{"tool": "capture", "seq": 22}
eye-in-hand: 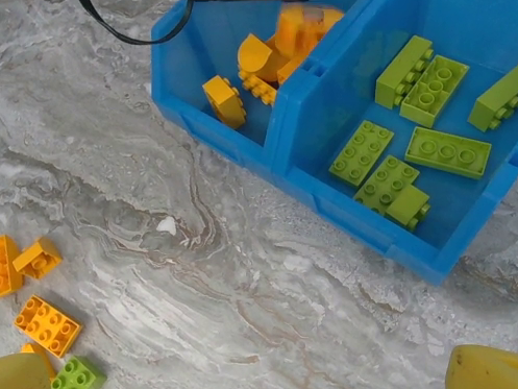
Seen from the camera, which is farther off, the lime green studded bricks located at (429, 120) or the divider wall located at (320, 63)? the lime green studded bricks
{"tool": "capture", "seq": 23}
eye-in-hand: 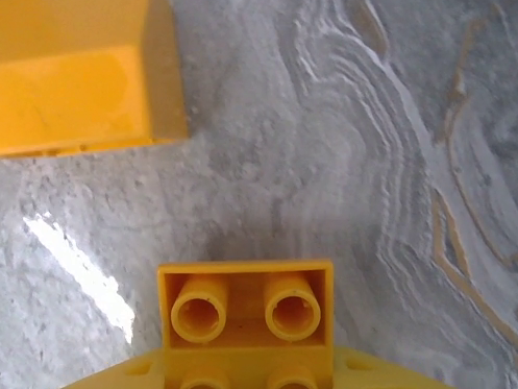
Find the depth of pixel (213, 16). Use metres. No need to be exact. 0.09 meters
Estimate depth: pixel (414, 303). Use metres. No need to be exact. 0.09 meters
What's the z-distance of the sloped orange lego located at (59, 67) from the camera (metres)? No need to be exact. 0.06 meters
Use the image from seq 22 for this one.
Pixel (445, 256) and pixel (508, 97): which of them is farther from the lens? pixel (508, 97)
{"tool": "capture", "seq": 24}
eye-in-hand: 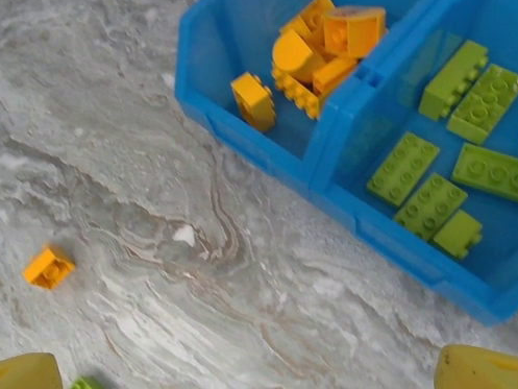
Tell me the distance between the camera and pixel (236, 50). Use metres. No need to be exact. 0.38 meters
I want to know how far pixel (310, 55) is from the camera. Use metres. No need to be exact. 0.35 meters
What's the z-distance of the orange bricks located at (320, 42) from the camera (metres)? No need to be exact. 0.39 meters
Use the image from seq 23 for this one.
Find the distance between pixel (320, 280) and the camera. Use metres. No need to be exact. 0.07 meters
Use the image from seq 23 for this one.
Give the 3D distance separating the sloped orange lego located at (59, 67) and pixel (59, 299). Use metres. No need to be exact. 0.06 meters
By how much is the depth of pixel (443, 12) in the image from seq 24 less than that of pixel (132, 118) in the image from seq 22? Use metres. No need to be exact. 0.19 meters
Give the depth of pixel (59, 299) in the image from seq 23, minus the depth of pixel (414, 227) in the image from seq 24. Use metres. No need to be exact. -0.23 meters
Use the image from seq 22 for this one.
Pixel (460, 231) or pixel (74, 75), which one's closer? pixel (460, 231)
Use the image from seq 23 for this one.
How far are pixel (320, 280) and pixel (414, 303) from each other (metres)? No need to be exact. 0.03 meters
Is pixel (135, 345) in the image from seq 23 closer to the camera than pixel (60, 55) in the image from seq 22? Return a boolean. true
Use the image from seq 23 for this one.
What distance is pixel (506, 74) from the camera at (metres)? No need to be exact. 0.09 meters
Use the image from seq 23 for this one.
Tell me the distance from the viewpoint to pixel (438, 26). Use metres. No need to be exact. 0.09 meters
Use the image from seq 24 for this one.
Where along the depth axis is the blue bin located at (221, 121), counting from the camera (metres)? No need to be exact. 0.34 meters
